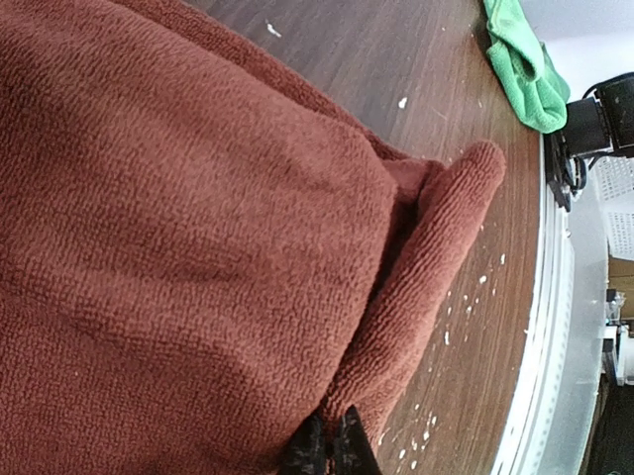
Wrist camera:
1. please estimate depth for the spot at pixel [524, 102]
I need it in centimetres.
Around 23.8 centimetres.
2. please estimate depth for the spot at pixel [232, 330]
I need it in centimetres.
Around 6.8 centimetres.
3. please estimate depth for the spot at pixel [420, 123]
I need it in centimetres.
Around 14.9 centimetres.
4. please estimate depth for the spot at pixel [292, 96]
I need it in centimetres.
Around 9.4 centimetres.
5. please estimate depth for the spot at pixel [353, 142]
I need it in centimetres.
Around 9.5 centimetres.
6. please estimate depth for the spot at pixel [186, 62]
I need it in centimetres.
Around 6.3 centimetres.
